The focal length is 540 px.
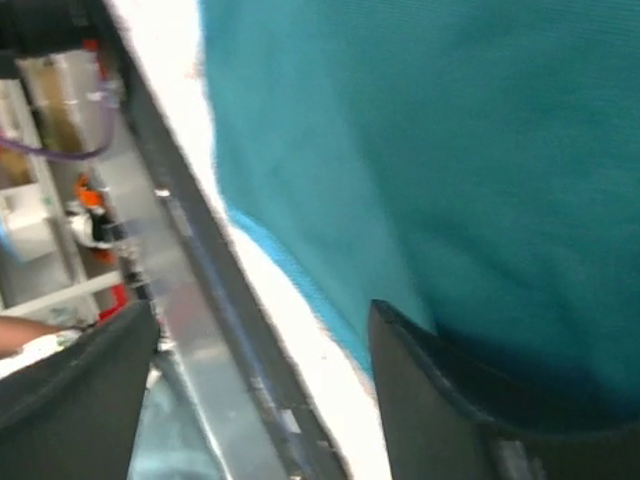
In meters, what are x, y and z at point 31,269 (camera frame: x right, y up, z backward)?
(-1.204, -0.124, -2.168)

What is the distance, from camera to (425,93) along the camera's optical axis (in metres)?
0.122

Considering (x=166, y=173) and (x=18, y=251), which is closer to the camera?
(x=166, y=173)

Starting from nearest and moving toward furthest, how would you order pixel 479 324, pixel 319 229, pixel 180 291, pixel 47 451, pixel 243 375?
pixel 47 451
pixel 479 324
pixel 319 229
pixel 243 375
pixel 180 291

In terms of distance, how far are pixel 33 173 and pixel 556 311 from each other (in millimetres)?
2542

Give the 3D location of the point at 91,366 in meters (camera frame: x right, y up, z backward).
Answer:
(-0.043, -0.024, -0.098)

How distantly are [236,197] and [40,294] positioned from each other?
2.188 metres

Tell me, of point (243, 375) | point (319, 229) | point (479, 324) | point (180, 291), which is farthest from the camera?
point (180, 291)

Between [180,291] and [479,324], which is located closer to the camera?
[479,324]

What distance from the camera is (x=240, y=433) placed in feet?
1.759

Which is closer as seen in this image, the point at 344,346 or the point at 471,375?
the point at 471,375

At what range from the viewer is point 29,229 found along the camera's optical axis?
82.63 inches

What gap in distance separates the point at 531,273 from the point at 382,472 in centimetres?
15.9

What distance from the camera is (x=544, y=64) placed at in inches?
3.70

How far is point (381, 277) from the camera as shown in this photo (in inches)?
6.80

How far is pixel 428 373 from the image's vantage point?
0.094 m

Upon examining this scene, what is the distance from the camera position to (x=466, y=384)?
0.291 ft

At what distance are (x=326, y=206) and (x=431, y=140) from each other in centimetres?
7.0

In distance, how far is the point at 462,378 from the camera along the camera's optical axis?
0.092m

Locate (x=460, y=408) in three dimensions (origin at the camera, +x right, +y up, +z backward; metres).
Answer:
(0.020, -0.024, -0.079)

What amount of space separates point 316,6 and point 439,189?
0.061 metres

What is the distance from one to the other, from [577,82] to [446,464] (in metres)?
0.064

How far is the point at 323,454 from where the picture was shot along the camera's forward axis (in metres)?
0.310
